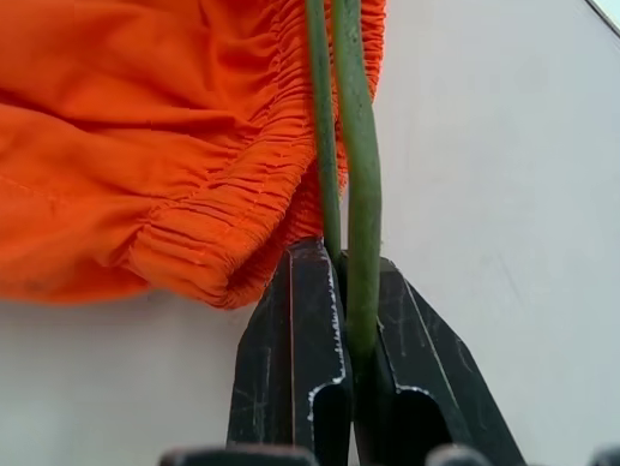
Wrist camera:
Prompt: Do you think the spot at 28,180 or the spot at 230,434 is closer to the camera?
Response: The spot at 230,434.

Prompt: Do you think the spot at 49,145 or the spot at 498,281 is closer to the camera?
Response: The spot at 49,145.

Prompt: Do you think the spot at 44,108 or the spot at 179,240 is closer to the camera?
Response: The spot at 179,240.

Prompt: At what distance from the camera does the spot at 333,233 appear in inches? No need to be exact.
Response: ~3 inches.

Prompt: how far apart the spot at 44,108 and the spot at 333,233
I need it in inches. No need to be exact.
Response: ~3 inches.

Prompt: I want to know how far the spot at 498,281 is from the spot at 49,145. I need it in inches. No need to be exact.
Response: ~5 inches.

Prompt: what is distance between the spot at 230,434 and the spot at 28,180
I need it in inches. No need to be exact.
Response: ~3 inches.

